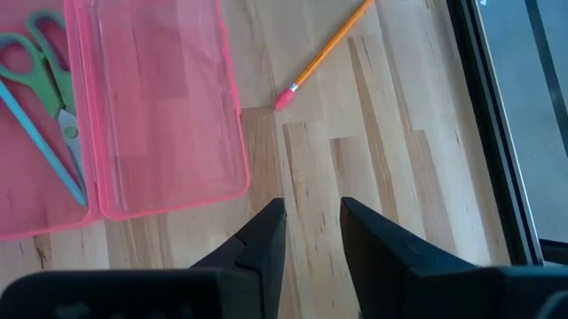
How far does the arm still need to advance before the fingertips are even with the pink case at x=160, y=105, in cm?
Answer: Looks like 18.5cm.
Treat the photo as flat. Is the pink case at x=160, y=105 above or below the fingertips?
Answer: In the photo, the pink case at x=160, y=105 is above the fingertips.
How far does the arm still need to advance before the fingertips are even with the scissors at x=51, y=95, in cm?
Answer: Looks like 16.0cm.
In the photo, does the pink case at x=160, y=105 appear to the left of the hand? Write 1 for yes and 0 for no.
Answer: 1
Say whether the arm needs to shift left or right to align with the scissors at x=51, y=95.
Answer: Left, no doubt.
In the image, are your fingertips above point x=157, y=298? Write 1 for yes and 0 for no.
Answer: 1.
